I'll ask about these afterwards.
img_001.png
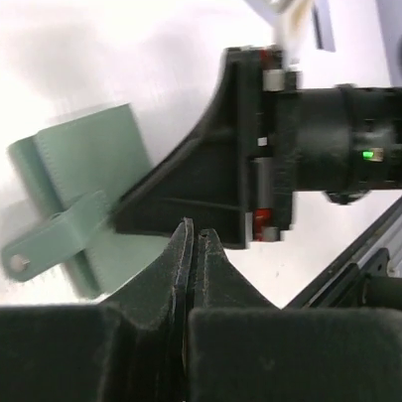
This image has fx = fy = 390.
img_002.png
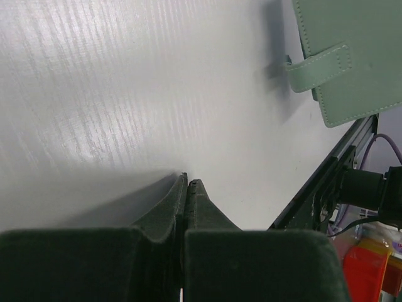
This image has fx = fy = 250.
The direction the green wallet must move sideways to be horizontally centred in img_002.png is left.
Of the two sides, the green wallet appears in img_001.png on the left.
